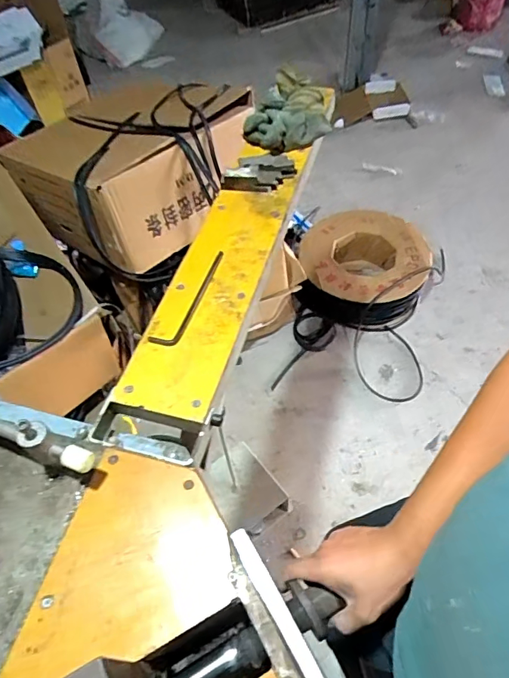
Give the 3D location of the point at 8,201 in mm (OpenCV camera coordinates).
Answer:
(-774, -429, 1551)

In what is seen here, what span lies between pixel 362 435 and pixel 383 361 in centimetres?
29.9

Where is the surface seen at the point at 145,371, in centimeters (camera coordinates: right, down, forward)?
(-13.3, 4.1, 58.4)

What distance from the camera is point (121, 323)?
5.234 ft

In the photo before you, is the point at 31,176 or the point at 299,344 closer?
the point at 31,176

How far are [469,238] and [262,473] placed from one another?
1.325m

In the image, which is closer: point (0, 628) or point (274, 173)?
point (0, 628)

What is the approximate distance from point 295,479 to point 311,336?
0.551 m

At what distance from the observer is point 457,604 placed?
0.903 feet

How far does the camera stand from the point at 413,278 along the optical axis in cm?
164.1

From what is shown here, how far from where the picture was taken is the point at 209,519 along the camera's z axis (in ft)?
1.532

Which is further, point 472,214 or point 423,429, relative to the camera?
point 472,214

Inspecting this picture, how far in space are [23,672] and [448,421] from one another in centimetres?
135.4

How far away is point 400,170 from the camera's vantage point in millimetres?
2239

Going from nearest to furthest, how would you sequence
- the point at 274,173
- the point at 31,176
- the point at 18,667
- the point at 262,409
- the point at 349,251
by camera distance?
the point at 18,667
the point at 274,173
the point at 31,176
the point at 262,409
the point at 349,251

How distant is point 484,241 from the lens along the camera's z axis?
1918 millimetres

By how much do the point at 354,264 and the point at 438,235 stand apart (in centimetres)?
35.6

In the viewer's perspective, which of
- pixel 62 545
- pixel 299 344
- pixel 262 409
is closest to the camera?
pixel 62 545

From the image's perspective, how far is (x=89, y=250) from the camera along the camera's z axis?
4.532ft

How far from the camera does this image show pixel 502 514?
0.260 m

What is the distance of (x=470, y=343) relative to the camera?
167.4 centimetres

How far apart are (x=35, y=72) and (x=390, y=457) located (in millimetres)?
2423

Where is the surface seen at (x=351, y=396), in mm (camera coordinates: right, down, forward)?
(331, 196, 1571)
